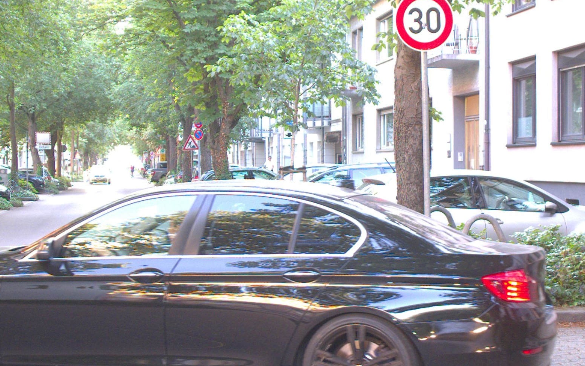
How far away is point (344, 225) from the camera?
25.4 feet

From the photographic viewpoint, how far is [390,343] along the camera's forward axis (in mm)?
7502

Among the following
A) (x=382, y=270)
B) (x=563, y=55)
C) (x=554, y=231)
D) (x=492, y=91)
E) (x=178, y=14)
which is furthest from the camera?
(x=178, y=14)

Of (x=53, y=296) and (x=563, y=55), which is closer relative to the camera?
(x=53, y=296)

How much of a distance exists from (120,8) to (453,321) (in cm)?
4007

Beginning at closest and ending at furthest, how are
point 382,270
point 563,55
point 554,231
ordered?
point 382,270 < point 554,231 < point 563,55

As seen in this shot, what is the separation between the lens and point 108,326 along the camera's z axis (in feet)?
25.9

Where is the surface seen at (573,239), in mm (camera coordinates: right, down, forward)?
(3046, 611, 13988)

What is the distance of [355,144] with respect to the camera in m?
52.2

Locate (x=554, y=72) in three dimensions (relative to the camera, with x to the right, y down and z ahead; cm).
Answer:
(557, -233, 2748)

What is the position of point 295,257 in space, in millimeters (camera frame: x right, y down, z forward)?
(22, 532, 9252)

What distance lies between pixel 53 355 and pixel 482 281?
267 centimetres

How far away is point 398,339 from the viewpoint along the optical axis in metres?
7.44

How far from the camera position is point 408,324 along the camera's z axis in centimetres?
744

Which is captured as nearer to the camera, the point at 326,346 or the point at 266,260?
the point at 326,346

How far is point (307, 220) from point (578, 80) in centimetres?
2013

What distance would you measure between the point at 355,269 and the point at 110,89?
233 feet

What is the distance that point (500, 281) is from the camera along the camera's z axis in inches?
291

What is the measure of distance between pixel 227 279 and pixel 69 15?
120 ft

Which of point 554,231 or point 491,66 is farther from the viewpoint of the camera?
point 491,66

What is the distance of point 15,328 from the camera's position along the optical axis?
809 cm

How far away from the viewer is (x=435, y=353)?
7576 mm

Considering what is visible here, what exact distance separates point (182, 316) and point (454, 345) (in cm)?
164
